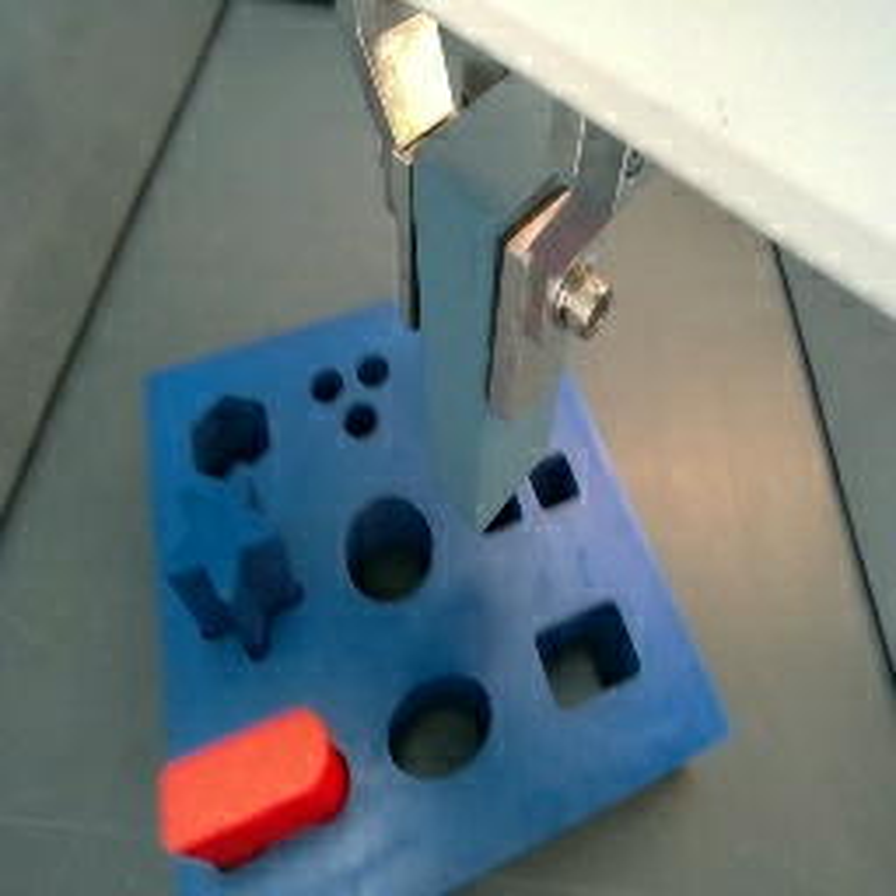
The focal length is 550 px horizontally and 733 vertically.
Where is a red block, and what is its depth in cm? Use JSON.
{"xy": [229, 799], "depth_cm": 17.2}
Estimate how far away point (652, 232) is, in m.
0.443
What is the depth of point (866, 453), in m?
0.342
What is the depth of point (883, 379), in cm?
35.0
